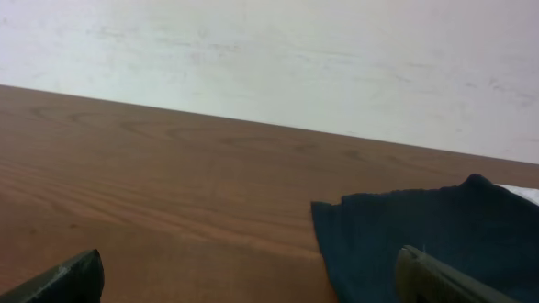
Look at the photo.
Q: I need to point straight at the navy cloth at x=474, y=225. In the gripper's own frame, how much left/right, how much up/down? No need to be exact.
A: 27 centimetres to the right / 14 centimetres down
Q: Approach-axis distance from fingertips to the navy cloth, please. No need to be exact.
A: approx. 22 centimetres
